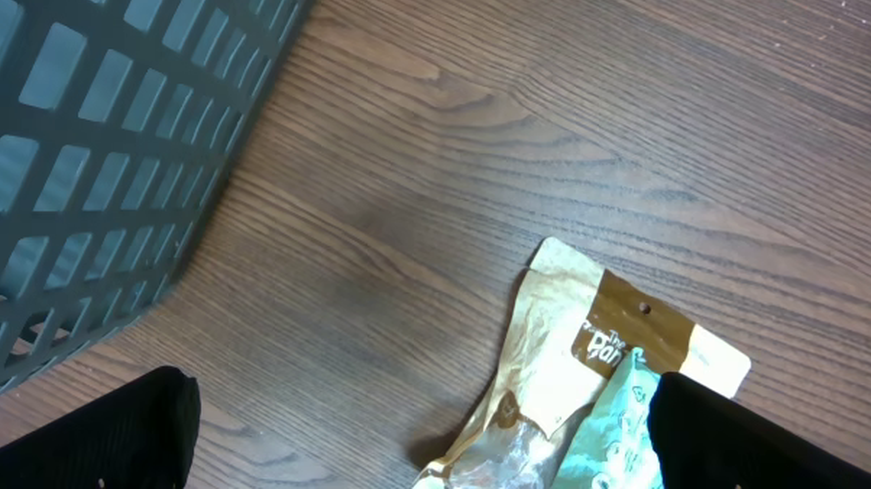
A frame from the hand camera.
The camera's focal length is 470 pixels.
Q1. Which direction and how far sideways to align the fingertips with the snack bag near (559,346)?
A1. 3.7 inches to the right

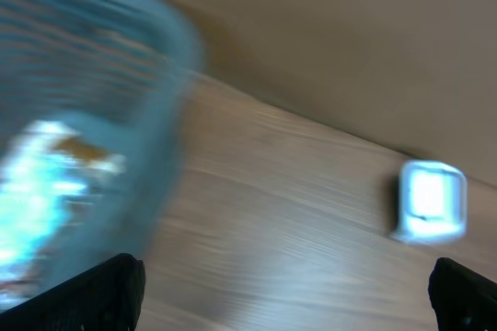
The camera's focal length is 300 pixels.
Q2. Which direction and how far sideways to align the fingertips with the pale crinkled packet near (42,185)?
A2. 12.7 inches to the left

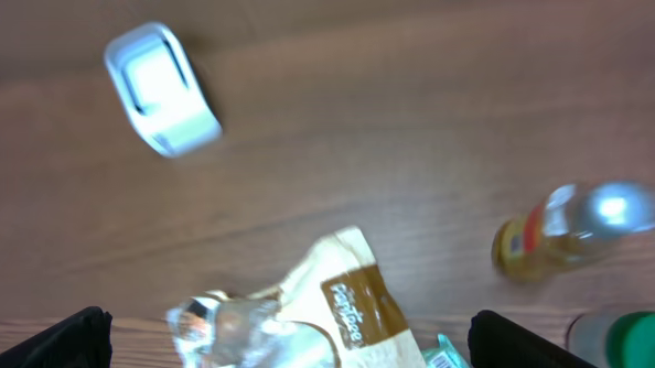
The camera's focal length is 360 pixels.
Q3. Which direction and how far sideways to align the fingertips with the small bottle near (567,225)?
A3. 6.9 inches to the right

